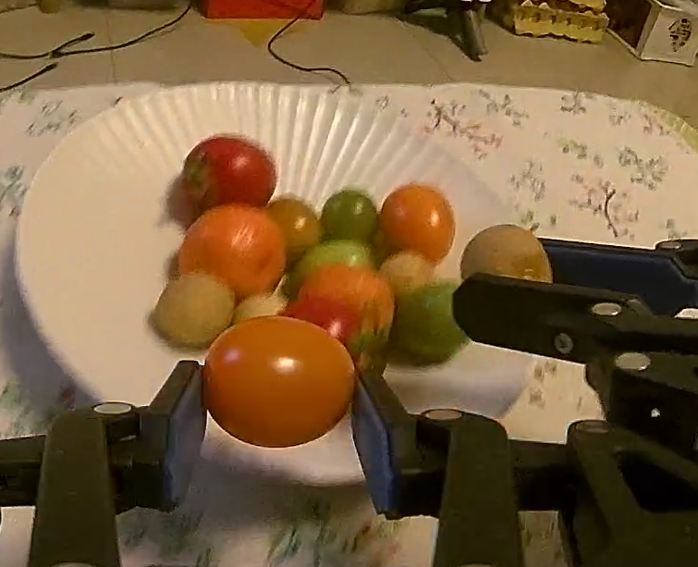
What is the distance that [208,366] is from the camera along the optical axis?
0.143m

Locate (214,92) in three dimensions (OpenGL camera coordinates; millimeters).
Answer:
(-64, 92, -321)

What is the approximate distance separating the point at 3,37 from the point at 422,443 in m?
1.112

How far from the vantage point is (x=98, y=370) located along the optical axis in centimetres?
20.3

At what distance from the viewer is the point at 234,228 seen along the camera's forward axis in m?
0.256

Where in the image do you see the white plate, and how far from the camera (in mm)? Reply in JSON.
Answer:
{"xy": [77, 229], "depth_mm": 250}

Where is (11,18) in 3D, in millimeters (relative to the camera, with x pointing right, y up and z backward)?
(-571, 448, -1013)

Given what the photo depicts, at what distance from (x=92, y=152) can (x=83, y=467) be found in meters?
0.222

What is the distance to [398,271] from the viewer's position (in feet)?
0.888

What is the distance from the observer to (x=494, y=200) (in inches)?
12.38

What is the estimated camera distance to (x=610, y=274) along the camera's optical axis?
18.4cm

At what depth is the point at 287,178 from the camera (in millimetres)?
325

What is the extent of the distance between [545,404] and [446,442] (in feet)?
0.654

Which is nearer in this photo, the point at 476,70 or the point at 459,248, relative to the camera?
the point at 459,248

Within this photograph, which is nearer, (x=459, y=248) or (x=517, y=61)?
(x=459, y=248)

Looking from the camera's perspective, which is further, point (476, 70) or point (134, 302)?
point (476, 70)

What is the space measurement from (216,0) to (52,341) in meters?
1.067

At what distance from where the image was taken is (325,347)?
0.476 feet
